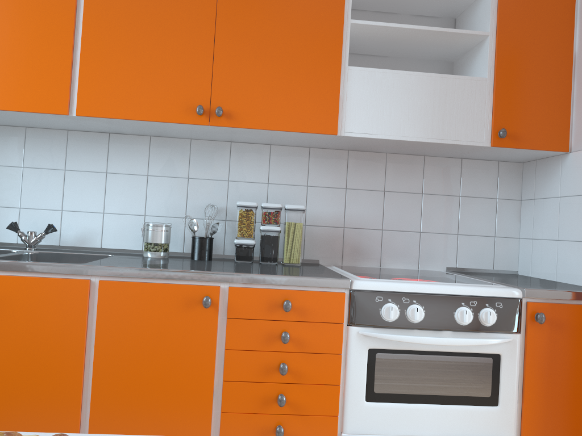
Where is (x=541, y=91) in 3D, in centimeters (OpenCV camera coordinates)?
(112, -51, 211)

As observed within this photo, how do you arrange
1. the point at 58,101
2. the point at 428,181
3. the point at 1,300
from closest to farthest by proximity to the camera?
the point at 1,300 < the point at 58,101 < the point at 428,181

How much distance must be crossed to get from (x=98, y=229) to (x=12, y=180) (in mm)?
440

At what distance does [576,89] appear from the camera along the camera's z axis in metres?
2.12

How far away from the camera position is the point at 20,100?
1950 mm

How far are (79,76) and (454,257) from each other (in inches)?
73.2

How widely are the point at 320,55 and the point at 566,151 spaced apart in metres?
1.11

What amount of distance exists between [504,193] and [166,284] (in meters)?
1.72

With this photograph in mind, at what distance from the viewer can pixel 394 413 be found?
172 cm

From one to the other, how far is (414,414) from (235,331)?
2.22 ft

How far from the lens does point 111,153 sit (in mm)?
2325

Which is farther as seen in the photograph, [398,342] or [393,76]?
[393,76]

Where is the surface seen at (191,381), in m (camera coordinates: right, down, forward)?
(-0.28, 0.56, 1.67)

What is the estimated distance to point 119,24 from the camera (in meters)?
1.99

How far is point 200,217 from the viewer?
2.35m

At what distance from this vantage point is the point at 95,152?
91.3 inches

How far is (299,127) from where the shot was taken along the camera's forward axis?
2031mm

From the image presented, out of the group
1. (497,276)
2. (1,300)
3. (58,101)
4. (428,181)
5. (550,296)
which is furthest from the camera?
(428,181)

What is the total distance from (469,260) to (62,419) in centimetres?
188

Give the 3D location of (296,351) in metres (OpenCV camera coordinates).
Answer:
(0.07, 0.47, 1.70)

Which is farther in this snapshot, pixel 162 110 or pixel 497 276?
pixel 497 276

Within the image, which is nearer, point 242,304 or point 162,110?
point 242,304

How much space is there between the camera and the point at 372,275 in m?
1.94
